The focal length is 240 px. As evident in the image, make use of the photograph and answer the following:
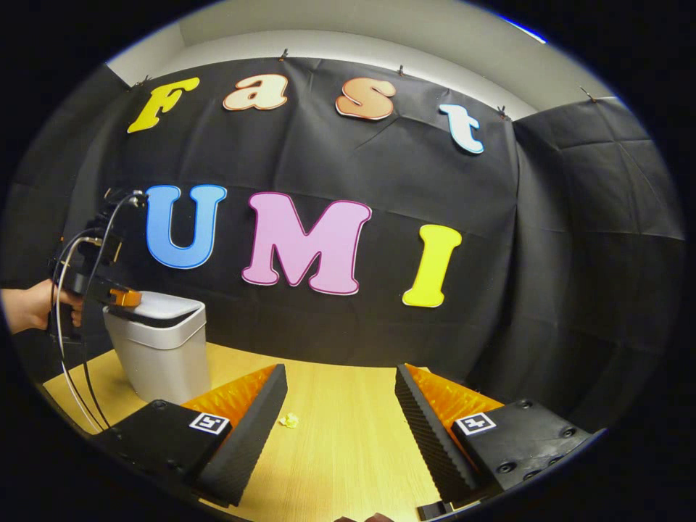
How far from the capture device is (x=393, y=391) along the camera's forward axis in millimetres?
654

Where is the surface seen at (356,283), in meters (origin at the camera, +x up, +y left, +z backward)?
(-0.078, -0.026, -0.718)

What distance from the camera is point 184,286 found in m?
0.648

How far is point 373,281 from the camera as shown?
0.725 m

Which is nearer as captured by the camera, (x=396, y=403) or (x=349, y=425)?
(x=349, y=425)

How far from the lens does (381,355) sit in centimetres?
79.8

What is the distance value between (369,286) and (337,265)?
0.423 feet

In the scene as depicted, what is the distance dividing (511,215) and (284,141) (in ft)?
2.988

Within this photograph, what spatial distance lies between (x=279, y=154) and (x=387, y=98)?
0.502 meters

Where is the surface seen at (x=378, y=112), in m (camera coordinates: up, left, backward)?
(0.618, -0.120, -0.679)

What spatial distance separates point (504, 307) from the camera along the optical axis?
796mm

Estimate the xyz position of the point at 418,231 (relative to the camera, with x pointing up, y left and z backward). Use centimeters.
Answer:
(10.8, -22.8, -71.7)

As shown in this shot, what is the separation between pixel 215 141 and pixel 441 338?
1.156m

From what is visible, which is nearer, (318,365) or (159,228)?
(159,228)

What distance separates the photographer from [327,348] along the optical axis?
2.530 ft

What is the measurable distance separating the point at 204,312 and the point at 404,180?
28.56 inches

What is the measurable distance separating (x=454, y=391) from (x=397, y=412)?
2.023 ft

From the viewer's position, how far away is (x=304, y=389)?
602 mm

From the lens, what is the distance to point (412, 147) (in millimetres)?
698

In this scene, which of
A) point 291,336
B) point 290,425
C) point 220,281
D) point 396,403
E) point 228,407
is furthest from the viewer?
point 291,336

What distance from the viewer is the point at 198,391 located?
40.2 cm

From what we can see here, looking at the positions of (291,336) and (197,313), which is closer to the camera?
(197,313)

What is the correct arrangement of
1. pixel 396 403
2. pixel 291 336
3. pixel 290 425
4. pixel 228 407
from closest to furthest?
pixel 228 407 → pixel 290 425 → pixel 396 403 → pixel 291 336
